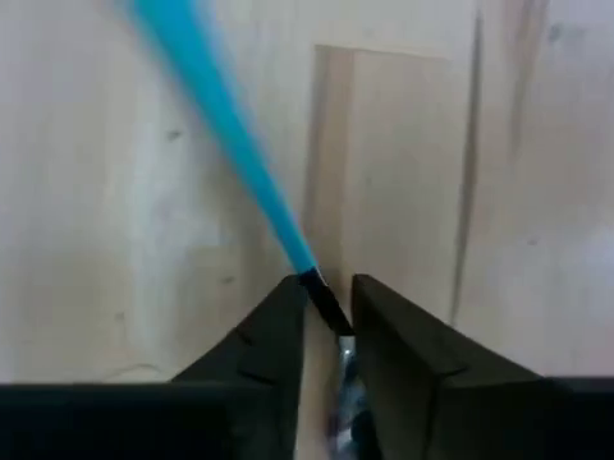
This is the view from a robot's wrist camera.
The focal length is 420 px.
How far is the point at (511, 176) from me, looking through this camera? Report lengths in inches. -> 4.8 inches
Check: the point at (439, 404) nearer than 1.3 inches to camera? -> no
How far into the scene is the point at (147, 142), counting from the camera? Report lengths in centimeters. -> 10.3 centimeters
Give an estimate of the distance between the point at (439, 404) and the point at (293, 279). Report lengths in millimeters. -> 50 millimeters
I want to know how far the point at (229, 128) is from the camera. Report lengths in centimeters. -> 10.6 centimeters
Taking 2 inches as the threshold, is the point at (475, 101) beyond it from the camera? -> yes
